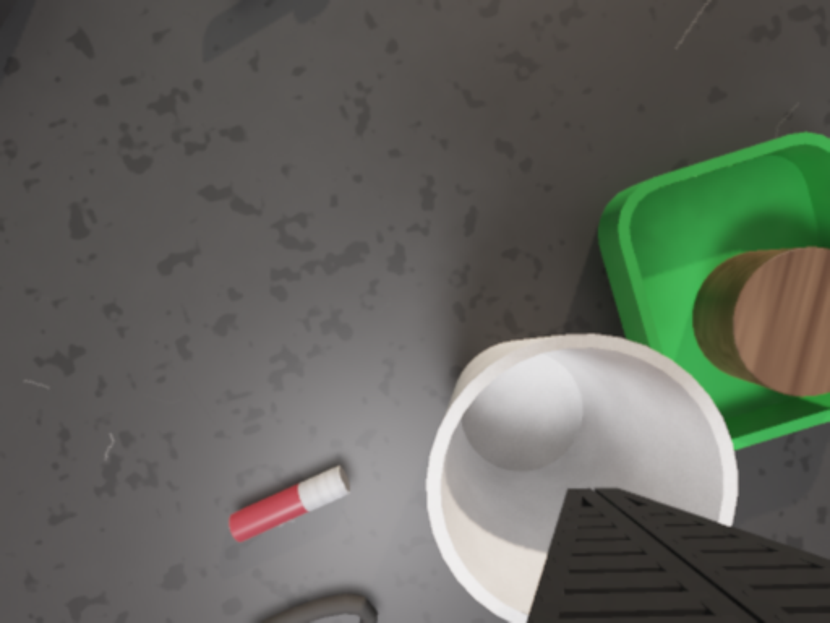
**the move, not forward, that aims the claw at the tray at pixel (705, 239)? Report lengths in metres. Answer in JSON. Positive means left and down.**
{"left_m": -0.068, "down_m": -0.062}

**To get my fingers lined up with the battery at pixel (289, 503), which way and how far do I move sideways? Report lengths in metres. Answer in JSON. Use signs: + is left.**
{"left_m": 0.081}

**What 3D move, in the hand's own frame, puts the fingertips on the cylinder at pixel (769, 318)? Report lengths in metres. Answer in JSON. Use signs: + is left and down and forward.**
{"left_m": -0.075, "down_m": -0.036, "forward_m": 0.064}

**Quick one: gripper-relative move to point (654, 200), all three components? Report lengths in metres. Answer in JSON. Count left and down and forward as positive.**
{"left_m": -0.049, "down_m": -0.076, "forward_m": 0.092}

